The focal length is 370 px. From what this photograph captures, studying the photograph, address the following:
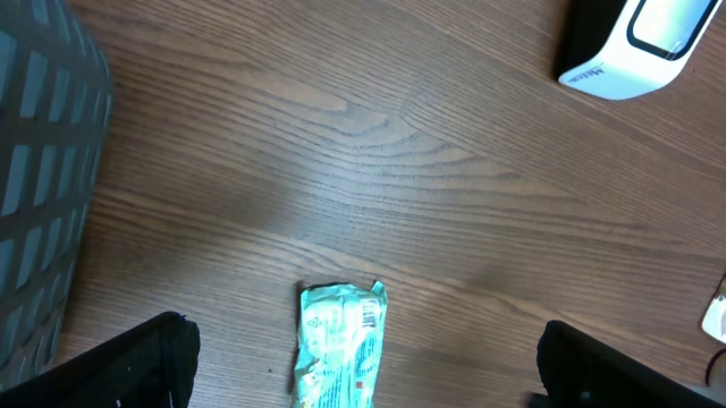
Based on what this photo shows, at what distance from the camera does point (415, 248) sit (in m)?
0.34

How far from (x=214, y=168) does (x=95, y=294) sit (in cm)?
12.8

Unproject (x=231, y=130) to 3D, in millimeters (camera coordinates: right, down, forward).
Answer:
(-103, -58, 285)

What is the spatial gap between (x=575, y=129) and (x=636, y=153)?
3.57 inches

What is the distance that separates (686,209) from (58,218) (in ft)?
1.95

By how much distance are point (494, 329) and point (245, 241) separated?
0.858 ft

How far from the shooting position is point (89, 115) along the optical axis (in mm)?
204

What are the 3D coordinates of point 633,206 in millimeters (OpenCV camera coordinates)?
(303, 2, 410)

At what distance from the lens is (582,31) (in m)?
0.33

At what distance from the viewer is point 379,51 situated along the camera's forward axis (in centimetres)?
30.9

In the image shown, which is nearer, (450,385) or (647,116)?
(450,385)

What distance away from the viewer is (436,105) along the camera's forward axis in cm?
32.9

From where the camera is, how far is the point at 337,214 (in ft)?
1.04

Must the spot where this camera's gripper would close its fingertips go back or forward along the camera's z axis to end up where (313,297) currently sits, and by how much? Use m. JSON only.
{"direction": "forward", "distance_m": 0.205}

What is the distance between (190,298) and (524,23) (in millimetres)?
383

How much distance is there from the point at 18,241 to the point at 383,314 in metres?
0.24

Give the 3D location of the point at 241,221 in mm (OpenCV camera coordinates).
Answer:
(-99, 13, 295)

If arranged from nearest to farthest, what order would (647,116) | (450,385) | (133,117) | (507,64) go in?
(133,117) → (507,64) → (450,385) → (647,116)

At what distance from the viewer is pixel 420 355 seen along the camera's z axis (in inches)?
14.05

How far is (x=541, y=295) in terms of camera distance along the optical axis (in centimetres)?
38.9

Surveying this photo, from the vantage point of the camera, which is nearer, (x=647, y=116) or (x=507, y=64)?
(x=507, y=64)

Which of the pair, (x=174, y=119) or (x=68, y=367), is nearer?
(x=68, y=367)

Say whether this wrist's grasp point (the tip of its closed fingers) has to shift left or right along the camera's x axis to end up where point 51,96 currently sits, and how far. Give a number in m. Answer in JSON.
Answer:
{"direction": "left", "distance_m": 0.129}

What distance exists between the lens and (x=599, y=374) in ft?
0.24

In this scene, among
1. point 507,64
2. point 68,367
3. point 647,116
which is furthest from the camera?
point 647,116

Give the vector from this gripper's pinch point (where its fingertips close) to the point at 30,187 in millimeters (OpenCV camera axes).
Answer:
(-134, -41, 51)

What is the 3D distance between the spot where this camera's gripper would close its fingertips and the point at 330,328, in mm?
218
